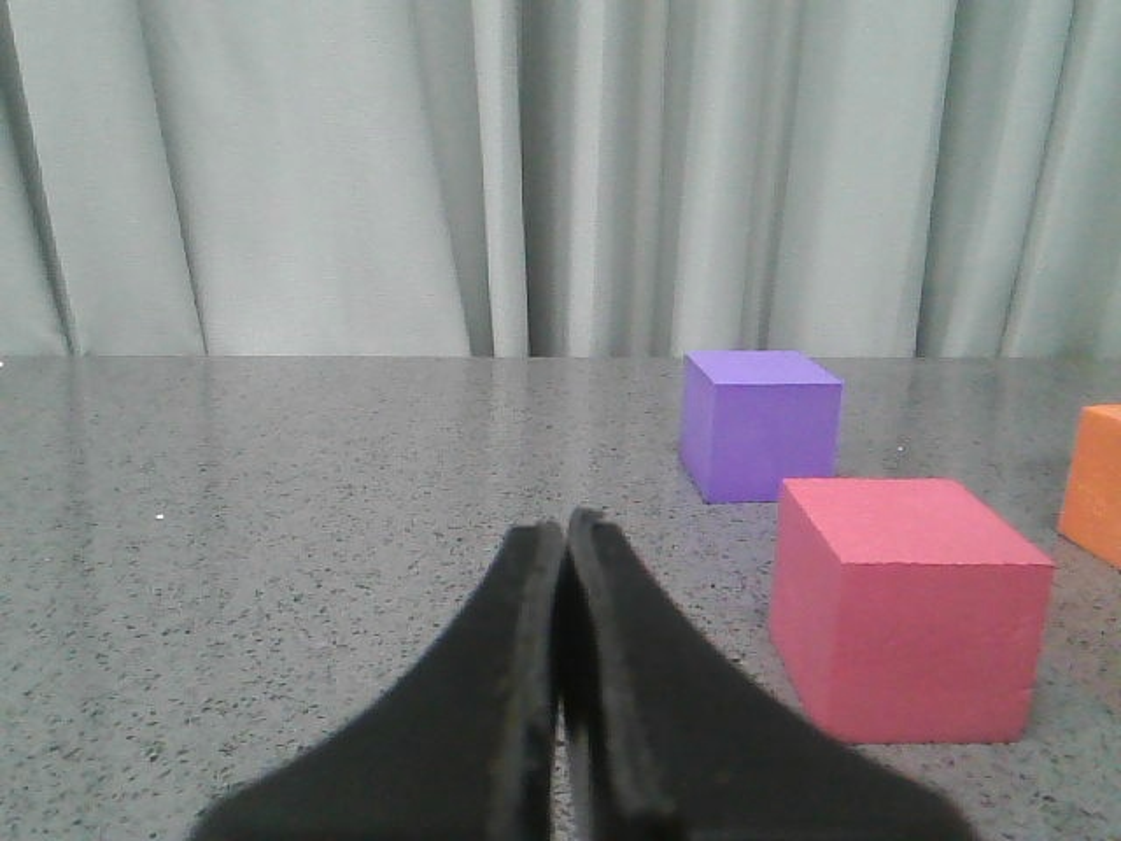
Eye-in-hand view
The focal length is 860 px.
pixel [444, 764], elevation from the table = 12.7 cm.
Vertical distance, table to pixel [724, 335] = 1.6 cm.
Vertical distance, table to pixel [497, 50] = 22.0 cm.
